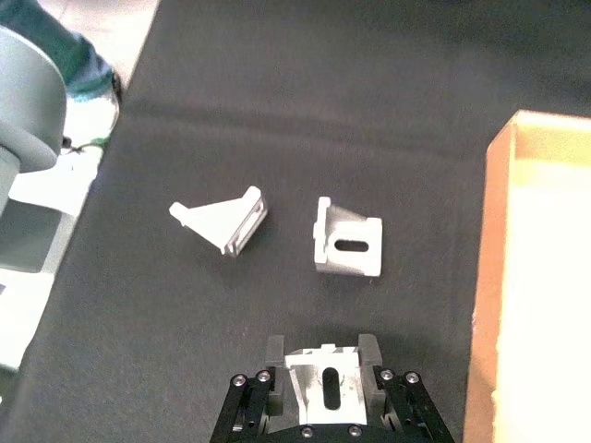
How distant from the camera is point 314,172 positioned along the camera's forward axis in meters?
0.25

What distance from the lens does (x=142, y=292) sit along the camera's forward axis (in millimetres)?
236

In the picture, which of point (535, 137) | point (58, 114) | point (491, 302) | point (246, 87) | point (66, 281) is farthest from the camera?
point (58, 114)

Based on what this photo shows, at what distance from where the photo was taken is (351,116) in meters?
0.26

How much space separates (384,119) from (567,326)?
0.17 m

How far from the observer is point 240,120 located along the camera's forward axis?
10.41 inches

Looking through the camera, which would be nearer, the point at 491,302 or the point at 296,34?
the point at 491,302

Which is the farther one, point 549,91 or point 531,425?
point 549,91

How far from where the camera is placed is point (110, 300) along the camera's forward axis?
0.774 ft

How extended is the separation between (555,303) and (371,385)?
0.483ft

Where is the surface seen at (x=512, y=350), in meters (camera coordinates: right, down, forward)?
(0.127, 0.075, 0.209)

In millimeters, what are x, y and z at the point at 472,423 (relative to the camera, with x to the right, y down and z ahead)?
(96, 108, 194)

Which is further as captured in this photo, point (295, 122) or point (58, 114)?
point (58, 114)

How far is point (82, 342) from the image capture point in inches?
9.04

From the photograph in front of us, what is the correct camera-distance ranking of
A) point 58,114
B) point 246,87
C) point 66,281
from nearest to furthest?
point 66,281 → point 246,87 → point 58,114

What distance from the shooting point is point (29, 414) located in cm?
22.0

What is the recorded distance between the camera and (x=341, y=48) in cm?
27.4

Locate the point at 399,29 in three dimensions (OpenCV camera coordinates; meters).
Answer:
(0.080, -0.146, 0.274)

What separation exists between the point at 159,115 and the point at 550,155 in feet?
0.89

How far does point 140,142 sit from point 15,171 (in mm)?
188

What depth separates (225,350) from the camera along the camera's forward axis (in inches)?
8.73

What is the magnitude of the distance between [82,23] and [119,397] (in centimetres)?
145.2

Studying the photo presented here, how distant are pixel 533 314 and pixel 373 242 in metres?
0.10
